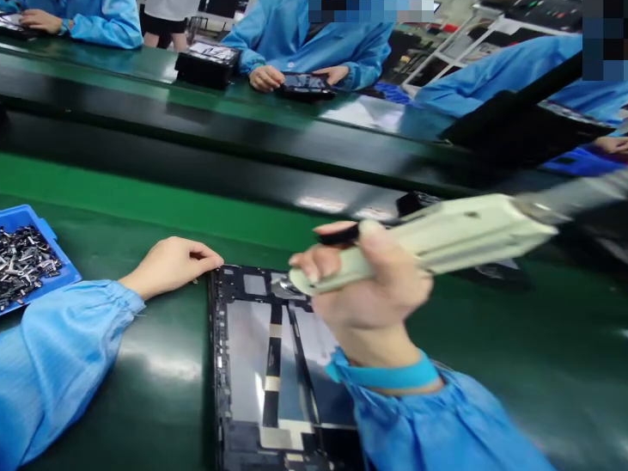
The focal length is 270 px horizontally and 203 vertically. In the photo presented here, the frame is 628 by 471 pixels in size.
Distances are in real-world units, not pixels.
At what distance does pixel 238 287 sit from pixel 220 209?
0.21 metres

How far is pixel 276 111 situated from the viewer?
2.994ft

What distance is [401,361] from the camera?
25.0cm

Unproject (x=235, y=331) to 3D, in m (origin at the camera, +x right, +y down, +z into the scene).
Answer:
(-0.076, 0.138, 0.299)

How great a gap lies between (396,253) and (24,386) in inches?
10.74

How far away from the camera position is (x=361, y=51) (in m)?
1.17

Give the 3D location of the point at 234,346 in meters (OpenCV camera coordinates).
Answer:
(-0.074, 0.153, 0.287)

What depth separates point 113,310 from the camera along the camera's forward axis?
189 mm

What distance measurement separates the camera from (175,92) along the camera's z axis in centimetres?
70.1

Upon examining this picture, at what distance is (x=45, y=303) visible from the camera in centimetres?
16.5

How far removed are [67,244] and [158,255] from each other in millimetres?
139

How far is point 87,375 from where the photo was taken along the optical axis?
0.17 m

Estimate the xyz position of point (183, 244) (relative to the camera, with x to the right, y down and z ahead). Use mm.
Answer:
(-132, 16, 285)

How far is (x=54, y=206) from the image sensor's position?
0.27 m

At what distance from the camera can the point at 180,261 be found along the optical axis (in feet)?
0.87

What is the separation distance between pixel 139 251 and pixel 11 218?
169 millimetres
